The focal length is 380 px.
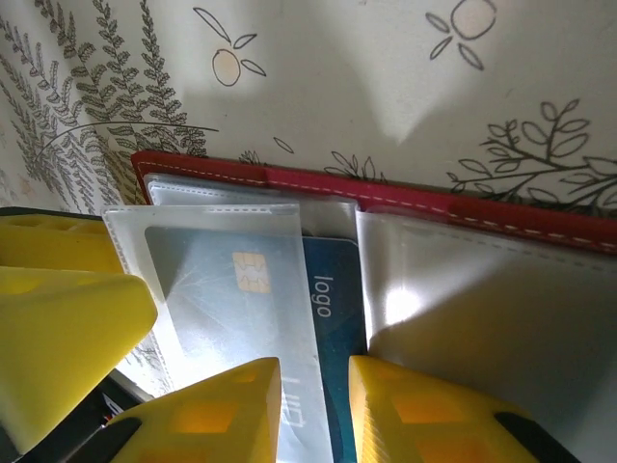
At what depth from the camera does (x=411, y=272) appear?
76 mm

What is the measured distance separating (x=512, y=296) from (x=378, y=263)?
0.03m

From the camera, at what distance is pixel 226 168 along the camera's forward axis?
9.8 centimetres

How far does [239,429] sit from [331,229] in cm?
4.3

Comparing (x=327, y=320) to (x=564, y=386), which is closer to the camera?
(x=564, y=386)

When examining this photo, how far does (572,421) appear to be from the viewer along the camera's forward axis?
0.07 meters

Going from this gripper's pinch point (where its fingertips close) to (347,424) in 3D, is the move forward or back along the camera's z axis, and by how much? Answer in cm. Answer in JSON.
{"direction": "forward", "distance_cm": 2.1}

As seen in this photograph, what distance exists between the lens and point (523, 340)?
6.9 cm

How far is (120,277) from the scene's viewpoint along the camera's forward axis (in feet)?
0.32

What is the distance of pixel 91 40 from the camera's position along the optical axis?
0.11m

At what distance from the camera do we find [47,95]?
0.14m

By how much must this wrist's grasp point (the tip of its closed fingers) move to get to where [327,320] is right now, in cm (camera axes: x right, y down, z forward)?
(0.3, -1.3, 0.3)

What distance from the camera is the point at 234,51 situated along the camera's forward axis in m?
0.08

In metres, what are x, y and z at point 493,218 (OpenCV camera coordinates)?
(0.030, -0.002, 0.062)

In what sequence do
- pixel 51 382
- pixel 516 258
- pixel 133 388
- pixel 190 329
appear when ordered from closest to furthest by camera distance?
1. pixel 516 258
2. pixel 51 382
3. pixel 190 329
4. pixel 133 388

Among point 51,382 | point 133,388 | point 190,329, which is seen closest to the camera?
point 51,382

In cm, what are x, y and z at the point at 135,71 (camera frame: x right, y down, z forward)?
(-4.9, -4.4, 10.3)

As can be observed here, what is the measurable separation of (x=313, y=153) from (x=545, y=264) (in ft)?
0.15

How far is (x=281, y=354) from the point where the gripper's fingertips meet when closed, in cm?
2.1

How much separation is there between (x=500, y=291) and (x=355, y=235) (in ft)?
0.10

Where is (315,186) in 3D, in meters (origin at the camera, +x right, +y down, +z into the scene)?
(0.001, -0.010, 0.082)

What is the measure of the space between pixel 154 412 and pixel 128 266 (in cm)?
6.9

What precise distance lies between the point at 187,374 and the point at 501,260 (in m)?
0.13

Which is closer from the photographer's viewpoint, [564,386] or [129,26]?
[564,386]

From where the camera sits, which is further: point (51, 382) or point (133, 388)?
point (133, 388)

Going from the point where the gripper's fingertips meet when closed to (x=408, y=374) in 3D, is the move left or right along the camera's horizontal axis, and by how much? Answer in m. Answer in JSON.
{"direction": "right", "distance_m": 0.019}

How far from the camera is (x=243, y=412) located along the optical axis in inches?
2.60
